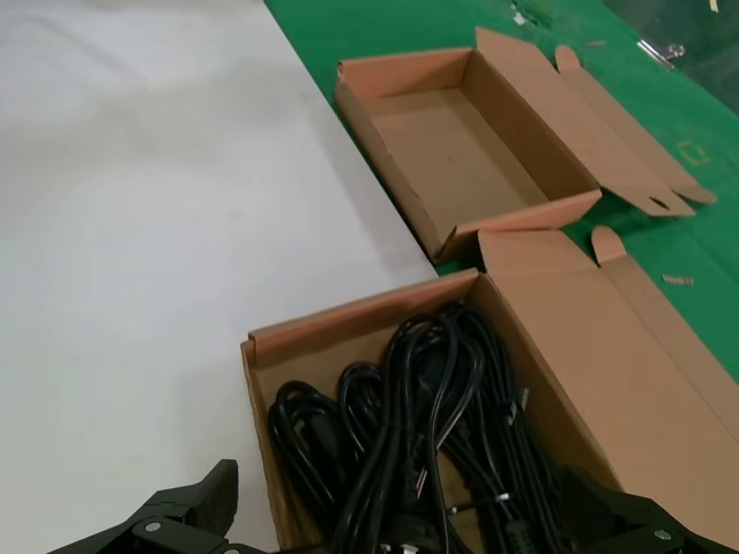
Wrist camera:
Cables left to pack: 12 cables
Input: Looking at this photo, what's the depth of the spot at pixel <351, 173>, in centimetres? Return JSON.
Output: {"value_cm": 45.3}
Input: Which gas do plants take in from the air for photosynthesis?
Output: Carbon dioxide
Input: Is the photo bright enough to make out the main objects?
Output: Yes, the scene is lit well enough to see the main objects clearly.
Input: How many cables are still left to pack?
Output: 12 cables
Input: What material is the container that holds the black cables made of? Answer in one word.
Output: Cardboard
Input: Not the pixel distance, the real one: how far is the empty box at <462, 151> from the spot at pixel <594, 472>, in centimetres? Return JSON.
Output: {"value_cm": 35.2}
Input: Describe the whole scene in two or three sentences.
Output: Two open cardboard boxes sit beside a white surface, with green material on the other side. The nearer box holds a bunch of black cables, while the farther one is empty. Dark gripper parts show at the bottom edge of the photo.
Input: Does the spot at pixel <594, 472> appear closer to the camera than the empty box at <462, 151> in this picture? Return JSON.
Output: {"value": true}
